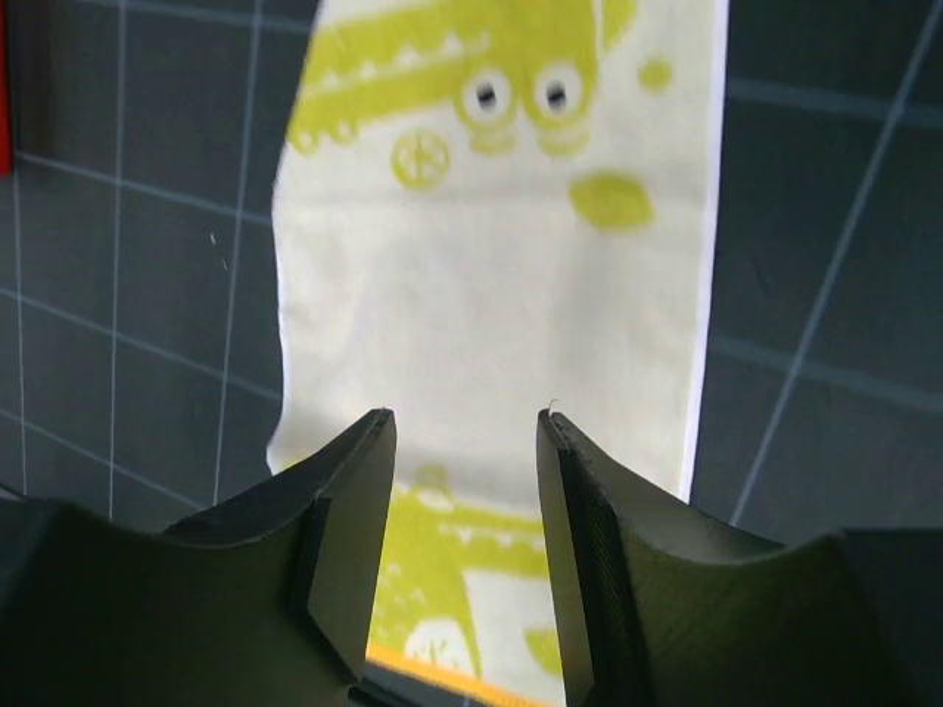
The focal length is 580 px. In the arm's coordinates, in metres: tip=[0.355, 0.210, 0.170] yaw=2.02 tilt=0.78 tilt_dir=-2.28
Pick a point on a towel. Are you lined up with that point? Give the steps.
Towel: pixel (495, 199)
Where the gripper would land if it went straight down: (581, 340)
Error right in the picture ≈ -0.046 m
Error up in the picture ≈ 0.070 m
Picture right, in the arm's axes = (cos(yaw), sin(yaw)) = (cos(2.02), sin(2.02)) = (-0.434, 0.901)
Picture up, in the arm's axes = (-sin(yaw), cos(yaw)) = (-0.901, -0.434)
Move = error right * picture right + error up * picture up = -0.046 * (-0.434, 0.901) + 0.070 * (-0.901, -0.434) = (-0.043, -0.072) m
New position = tip + move = (0.355, 0.210) + (-0.043, -0.072) = (0.312, 0.138) m
Length of the move = sqrt((-0.043)^2 + (-0.072)^2) = 0.084 m
Lined up (within 0.02 m)? 0.084 >= 0.02, so no
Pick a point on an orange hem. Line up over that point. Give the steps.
Orange hem: pixel (453, 681)
Where the gripper would land if it went straight down: (581, 340)
Error right in the picture ≈ -0.074 m
Error up in the picture ≈ -0.226 m
Picture right, in the arm's axes = (cos(yaw), sin(yaw)) = (cos(2.02), sin(2.02)) = (-0.434, 0.901)
Picture up, in the arm's axes = (-sin(yaw), cos(yaw)) = (-0.901, -0.434)
Move = error right * picture right + error up * picture up = -0.074 * (-0.434, 0.901) + (-0.226) * (-0.901, -0.434) = (0.236, 0.031) m
New position = tip + move = (0.355, 0.210) + (0.236, 0.031) = (0.591, 0.241) m
Length of the move = sqrt(0.236^2 + 0.031^2) = 0.238 m
Already lined up (within 0.02 m)? 0.238 >= 0.02, so no
